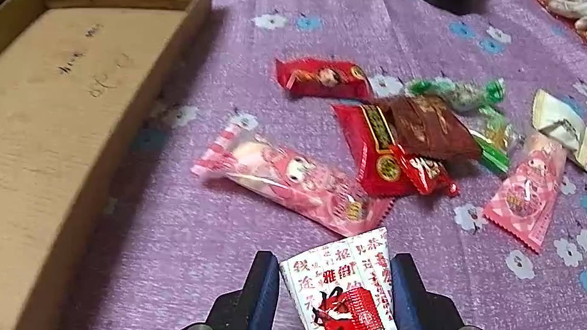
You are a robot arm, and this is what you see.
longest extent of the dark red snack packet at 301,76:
5.8 cm
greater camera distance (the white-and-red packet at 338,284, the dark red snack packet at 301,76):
the dark red snack packet
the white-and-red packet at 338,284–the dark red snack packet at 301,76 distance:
15.0 cm
